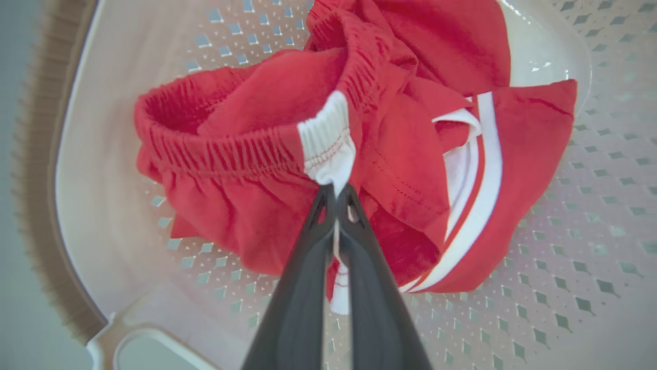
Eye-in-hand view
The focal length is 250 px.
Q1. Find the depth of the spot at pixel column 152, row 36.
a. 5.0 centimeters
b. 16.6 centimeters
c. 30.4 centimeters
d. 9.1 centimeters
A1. d. 9.1 centimeters

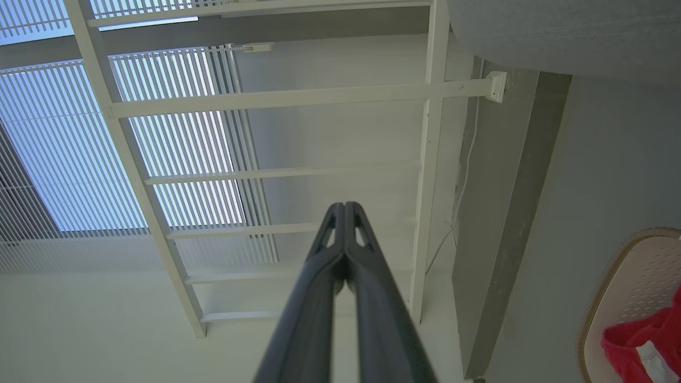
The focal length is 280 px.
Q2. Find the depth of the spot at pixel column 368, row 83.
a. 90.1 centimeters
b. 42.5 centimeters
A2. a. 90.1 centimeters

